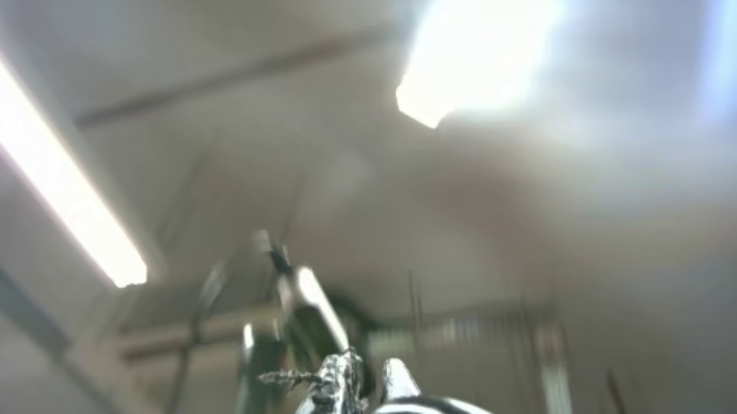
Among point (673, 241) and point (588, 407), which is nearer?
point (673, 241)

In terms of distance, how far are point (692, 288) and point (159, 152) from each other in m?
2.79

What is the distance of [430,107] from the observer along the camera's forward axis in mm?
1322

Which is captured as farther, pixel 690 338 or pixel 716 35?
pixel 690 338

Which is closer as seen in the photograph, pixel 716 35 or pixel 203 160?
pixel 716 35

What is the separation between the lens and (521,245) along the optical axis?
2.50m

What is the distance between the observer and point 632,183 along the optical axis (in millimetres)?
2226

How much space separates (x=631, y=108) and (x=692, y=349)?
1.67 m

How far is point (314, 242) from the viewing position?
2597 millimetres

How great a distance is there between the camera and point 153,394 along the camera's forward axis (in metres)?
3.07

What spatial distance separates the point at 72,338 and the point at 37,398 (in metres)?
0.41

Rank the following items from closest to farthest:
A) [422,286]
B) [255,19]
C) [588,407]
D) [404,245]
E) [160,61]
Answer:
[255,19]
[160,61]
[404,245]
[422,286]
[588,407]

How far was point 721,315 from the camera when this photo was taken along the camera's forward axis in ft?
8.75

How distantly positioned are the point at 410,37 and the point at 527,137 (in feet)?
2.29

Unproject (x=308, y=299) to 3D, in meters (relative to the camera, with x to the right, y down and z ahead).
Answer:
(-0.039, 0.060, 0.325)

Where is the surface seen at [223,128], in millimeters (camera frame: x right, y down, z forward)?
(-634, -344, 2163)

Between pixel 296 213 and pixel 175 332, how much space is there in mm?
1185

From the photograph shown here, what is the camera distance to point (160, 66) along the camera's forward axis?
195.1cm

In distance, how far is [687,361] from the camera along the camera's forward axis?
9.389 ft

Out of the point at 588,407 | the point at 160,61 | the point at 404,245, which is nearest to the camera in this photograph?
the point at 160,61

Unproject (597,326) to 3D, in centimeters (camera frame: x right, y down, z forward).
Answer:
(130.2, 67.8, 278.2)

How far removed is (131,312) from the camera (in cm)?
302.4

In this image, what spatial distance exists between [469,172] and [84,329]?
2364 millimetres
